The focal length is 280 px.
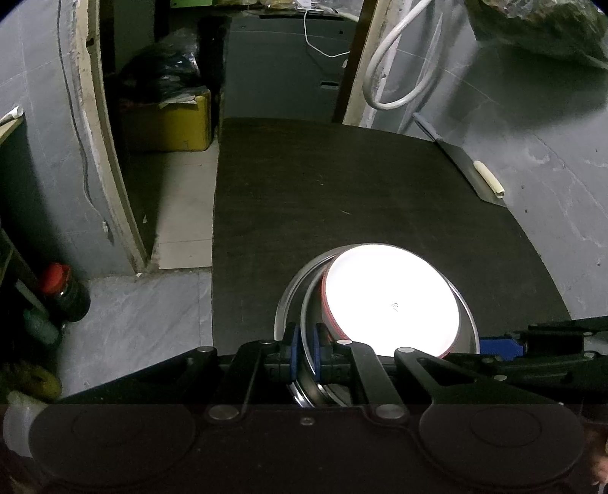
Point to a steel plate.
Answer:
[308, 300]

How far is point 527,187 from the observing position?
36.8cm

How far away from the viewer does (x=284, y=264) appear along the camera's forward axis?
0.250m

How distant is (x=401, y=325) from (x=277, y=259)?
0.446ft

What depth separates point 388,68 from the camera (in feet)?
1.884

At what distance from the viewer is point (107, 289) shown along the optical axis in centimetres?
92.7

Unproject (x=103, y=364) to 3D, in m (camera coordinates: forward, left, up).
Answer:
(0.756, 0.719, -0.363)

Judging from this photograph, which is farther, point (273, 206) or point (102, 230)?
point (102, 230)

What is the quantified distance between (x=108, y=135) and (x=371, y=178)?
713 mm

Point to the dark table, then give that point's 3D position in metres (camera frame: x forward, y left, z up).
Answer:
(323, 190), at (0.324, -0.018, 0.082)

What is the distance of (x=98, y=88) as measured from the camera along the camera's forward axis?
1.511 ft

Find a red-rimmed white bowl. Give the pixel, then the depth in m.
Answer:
(393,300), 0.156 m

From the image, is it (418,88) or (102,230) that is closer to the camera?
(418,88)

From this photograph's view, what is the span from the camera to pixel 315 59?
0.825 m

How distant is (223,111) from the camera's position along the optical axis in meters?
0.969

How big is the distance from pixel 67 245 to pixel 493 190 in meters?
1.258

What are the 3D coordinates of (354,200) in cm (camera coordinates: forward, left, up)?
(32.4, -5.4, 7.1)

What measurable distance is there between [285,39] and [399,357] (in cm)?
103.0

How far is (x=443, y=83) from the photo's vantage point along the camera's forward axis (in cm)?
51.2

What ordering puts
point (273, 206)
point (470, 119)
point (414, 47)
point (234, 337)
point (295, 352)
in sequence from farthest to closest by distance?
point (414, 47), point (470, 119), point (273, 206), point (234, 337), point (295, 352)
